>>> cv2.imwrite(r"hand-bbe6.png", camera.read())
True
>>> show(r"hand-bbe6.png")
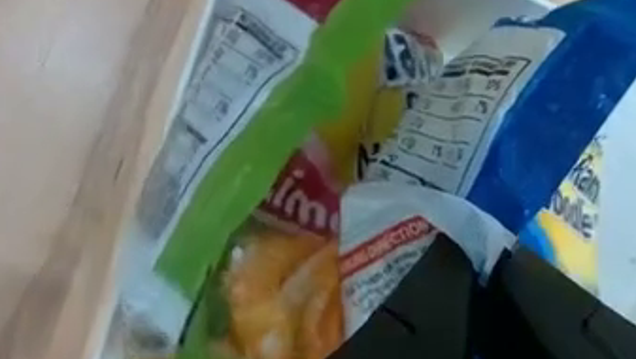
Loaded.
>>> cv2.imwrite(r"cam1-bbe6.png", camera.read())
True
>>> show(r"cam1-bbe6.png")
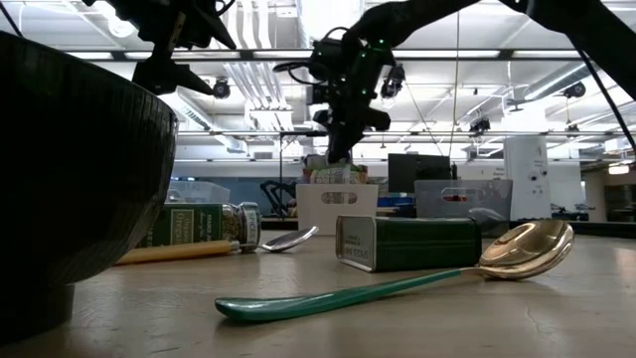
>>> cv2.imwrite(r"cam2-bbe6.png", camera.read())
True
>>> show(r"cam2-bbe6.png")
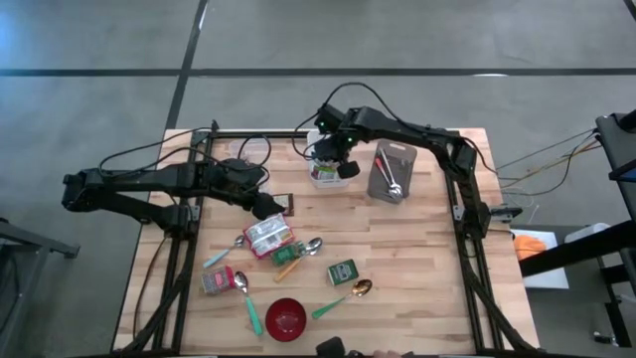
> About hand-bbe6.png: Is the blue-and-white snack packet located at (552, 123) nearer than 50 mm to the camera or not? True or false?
false
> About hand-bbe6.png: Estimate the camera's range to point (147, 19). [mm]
214
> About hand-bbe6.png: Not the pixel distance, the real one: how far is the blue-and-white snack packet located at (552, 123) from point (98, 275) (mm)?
172
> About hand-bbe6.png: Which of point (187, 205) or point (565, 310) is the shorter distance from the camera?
point (565, 310)
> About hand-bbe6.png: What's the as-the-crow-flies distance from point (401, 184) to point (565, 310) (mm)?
43
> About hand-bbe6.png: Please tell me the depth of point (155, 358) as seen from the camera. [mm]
114
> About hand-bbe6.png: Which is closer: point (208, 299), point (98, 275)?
point (208, 299)
